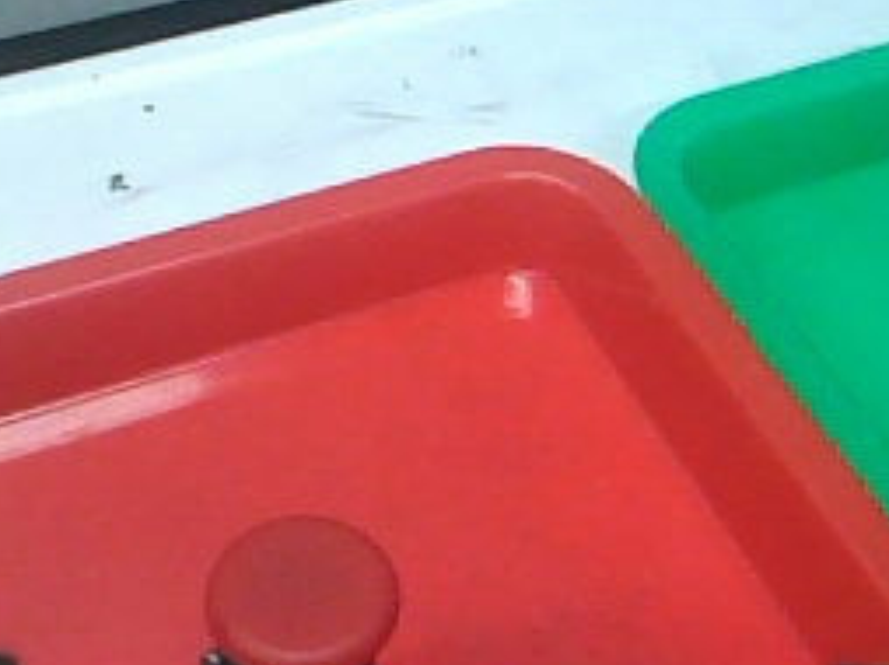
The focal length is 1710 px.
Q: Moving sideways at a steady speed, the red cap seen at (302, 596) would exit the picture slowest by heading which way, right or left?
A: Right
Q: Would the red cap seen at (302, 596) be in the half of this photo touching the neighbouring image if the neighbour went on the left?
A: Yes
